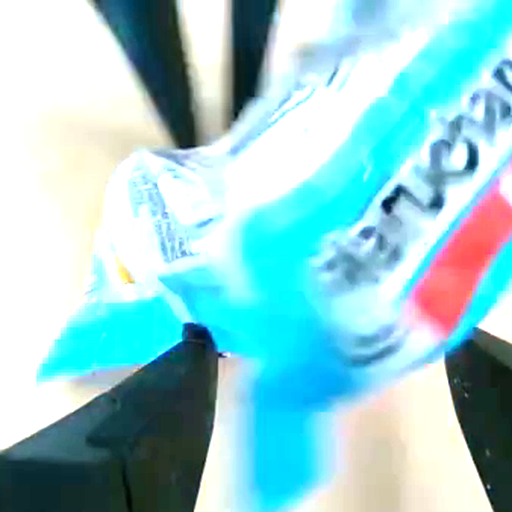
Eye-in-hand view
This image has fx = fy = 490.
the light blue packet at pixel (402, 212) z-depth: 7.9 cm
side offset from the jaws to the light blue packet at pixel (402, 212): right: 0.9 cm
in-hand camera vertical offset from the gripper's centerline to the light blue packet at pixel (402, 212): up: 3.7 cm
